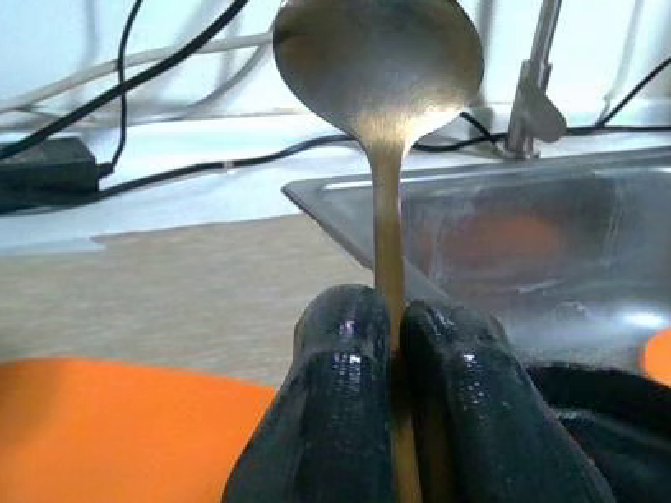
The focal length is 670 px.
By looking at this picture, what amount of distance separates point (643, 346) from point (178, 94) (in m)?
0.492

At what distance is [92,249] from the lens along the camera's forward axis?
398 mm

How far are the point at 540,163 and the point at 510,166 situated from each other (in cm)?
3.7

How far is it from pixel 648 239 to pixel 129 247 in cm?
53.1

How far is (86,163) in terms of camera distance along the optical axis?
458 mm

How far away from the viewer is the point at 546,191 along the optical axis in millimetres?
618

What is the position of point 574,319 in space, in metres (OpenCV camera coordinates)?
(0.247, 0.071, 0.679)

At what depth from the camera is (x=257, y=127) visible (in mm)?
565

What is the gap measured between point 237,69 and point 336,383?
50.4cm

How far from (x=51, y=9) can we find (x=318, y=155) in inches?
9.28

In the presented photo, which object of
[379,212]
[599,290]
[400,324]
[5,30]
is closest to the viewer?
[400,324]

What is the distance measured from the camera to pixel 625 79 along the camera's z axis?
752 millimetres

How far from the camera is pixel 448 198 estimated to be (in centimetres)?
56.0

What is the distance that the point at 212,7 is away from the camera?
0.507 metres

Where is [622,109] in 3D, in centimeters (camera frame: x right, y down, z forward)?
(32.8, -16.2, 75.7)

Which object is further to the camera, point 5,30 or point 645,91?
point 645,91

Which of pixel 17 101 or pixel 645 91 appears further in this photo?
pixel 645 91

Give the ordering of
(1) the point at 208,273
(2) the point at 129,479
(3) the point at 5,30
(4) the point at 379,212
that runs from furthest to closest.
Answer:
(3) the point at 5,30, (1) the point at 208,273, (2) the point at 129,479, (4) the point at 379,212

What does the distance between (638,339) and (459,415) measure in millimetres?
673

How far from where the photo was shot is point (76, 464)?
0.231 metres

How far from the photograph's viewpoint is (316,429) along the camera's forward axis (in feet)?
0.210

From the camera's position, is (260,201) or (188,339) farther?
(260,201)

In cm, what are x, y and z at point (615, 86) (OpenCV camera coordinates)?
(31.6, -18.6, 74.8)
